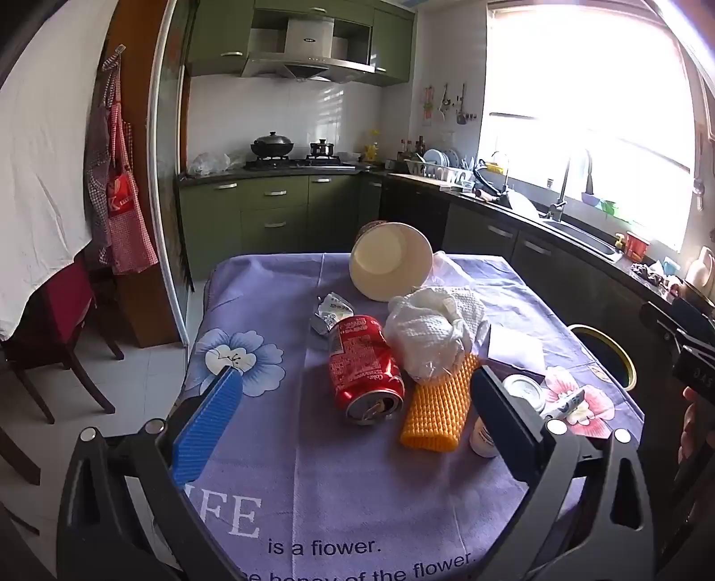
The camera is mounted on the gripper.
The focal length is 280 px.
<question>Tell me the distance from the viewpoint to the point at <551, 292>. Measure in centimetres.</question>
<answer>83 cm</answer>
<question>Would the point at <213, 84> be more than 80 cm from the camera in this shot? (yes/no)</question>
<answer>yes</answer>
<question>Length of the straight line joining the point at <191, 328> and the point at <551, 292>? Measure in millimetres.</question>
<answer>1756 mm</answer>
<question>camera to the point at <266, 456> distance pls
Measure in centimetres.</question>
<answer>21 cm</answer>
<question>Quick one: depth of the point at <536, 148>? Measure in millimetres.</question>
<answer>1224 mm</answer>
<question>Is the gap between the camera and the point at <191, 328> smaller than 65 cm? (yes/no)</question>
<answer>no</answer>
